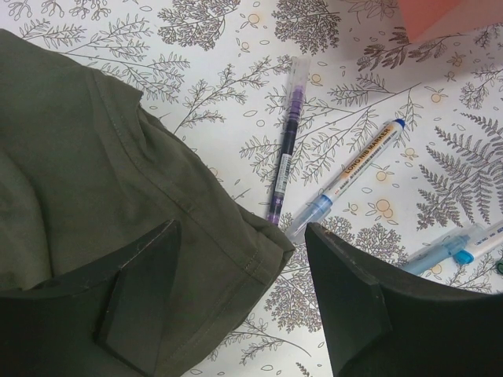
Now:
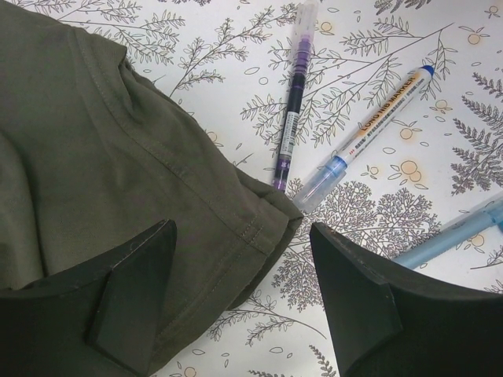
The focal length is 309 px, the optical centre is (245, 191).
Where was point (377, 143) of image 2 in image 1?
[357, 183]
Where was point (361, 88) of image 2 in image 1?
[344, 134]
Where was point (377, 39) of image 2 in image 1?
[359, 92]
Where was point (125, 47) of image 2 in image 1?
[141, 92]
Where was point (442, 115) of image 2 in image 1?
[410, 161]
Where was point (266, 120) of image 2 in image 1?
[262, 159]
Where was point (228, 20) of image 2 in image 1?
[230, 65]
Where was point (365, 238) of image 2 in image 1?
hidden
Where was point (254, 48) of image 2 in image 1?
[252, 92]
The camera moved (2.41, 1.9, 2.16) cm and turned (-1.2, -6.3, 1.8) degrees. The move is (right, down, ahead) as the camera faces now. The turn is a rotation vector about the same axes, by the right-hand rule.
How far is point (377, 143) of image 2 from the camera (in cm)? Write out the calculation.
Same point in image 1: (357, 183)
Lens distortion: small
Corrected for the turn = (357, 183) rotated by (1.2, 6.3, -1.8) degrees = (397, 172)
Disparity in y = 172 - 143 = 29 px
Pixels from centre = 172 - 191 = -19 px
Depth = (focal length * move down - pixels from centre * move ahead) / disparity = (309 * 1.9 - (-19) * 2.16) / 29 = (587.1 - (-41.04)) / 29 = 628.14 / 29 = 21.7 cm
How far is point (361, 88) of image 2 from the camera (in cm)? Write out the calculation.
Same point in image 1: (344, 134)
Lens distortion: small
Corrected for the turn = (344, 134) rotated by (1.2, 6.3, -1.8) degrees = (381, 121)
Disparity in y = 121 - 88 = 33 px
Pixels from centre = 121 - 191 = -70 px
Depth = (focal length * move down - pixels from centre * move ahead) / disparity = (309 * 1.9 - (-70) * 2.16) / 33 = (587.1 - (-151.2)) / 33 = 738.3 / 33 = 22.4 cm
